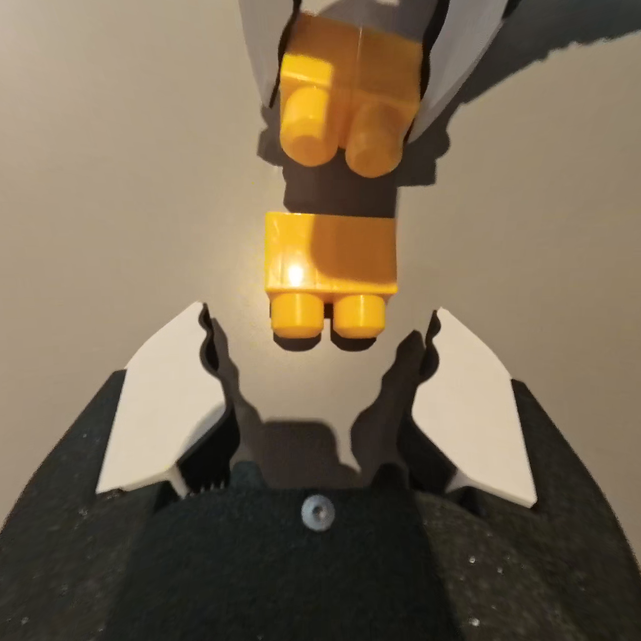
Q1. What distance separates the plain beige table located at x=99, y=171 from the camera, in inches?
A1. ~6.2 in.

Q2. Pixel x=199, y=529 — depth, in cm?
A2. ~4.7 cm.

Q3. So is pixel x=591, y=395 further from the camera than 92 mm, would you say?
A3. Yes.

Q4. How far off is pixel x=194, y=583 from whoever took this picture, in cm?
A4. ~4.1 cm.

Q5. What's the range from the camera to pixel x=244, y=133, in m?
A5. ~0.170 m.

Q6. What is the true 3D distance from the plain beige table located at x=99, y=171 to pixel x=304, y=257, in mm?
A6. ~134 mm.

